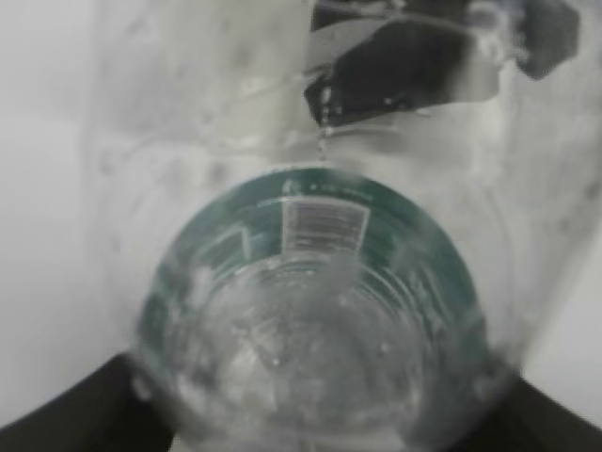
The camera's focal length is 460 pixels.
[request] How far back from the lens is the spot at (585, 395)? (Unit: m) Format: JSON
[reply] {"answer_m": 0.148}
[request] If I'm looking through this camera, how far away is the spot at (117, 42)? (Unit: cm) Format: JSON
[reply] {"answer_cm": 25.2}
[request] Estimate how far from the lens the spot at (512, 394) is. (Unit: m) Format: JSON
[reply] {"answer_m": 0.083}
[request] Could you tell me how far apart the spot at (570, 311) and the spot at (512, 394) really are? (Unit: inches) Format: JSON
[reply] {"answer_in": 4.0}
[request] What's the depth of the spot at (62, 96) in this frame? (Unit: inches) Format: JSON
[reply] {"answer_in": 9.0}
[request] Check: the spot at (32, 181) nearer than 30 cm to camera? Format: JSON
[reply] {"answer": true}
